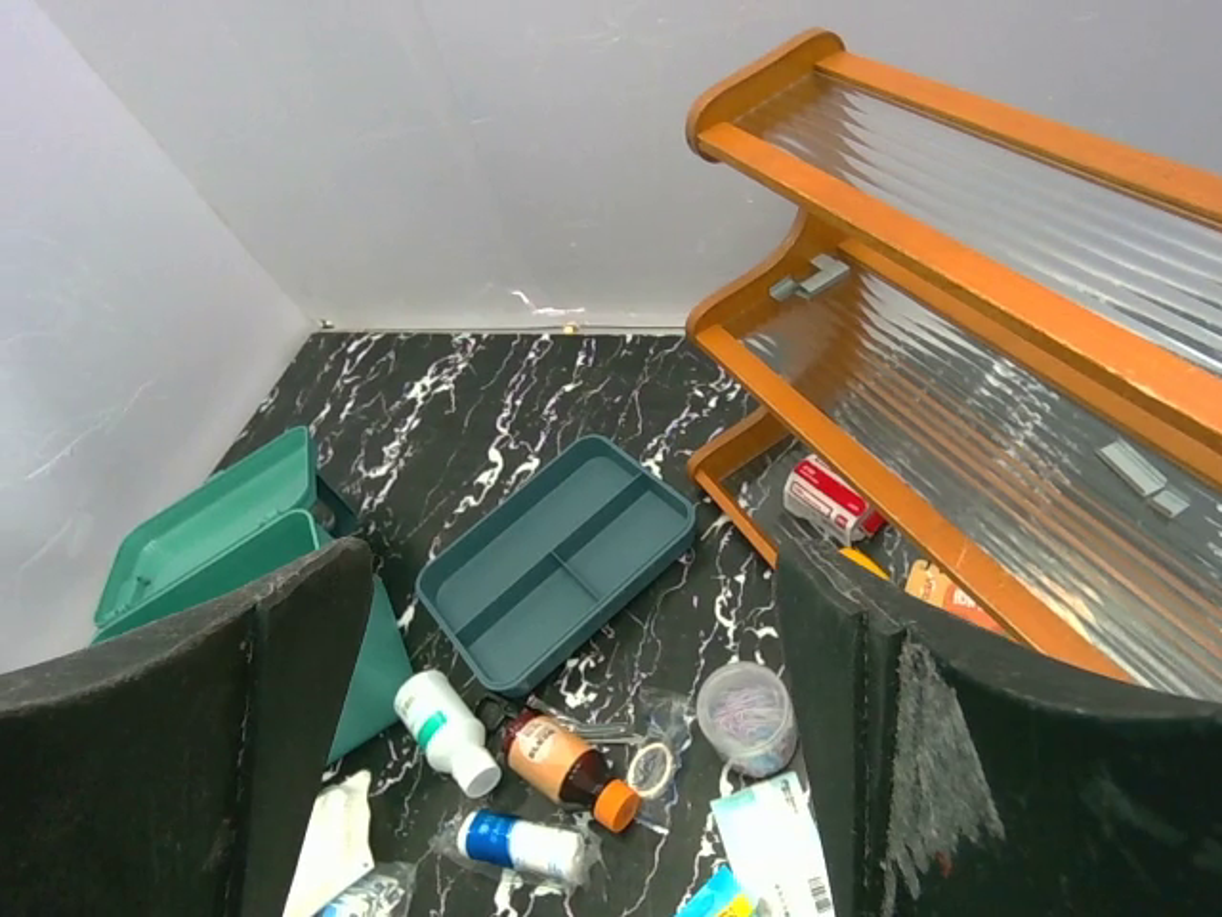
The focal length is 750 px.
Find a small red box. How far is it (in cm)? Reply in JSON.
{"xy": [831, 497], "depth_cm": 55.7}
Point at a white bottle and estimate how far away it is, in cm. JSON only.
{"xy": [443, 726], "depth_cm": 54.3}
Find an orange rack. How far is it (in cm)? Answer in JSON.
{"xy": [917, 306], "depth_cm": 48.8}
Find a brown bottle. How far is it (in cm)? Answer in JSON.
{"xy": [558, 757], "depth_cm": 50.1}
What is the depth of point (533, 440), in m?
0.76
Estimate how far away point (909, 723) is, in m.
0.09
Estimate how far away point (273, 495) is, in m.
0.73
